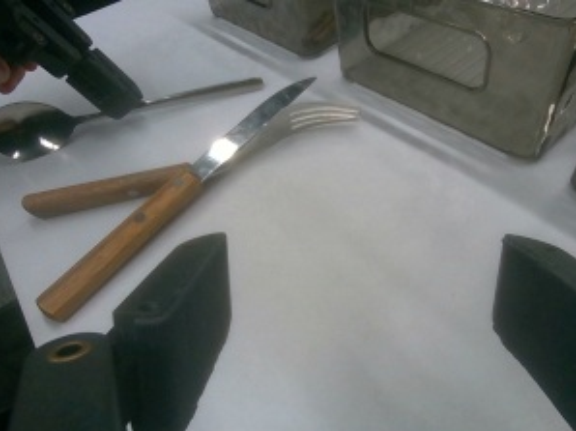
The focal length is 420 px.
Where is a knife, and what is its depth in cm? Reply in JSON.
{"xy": [78, 285], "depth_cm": 19.8}
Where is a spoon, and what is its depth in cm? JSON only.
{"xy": [28, 128], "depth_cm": 28.5}
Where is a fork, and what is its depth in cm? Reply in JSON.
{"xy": [64, 200], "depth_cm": 23.9}
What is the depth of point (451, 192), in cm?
21.9
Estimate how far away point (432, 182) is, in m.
0.226
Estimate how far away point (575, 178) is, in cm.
20.5
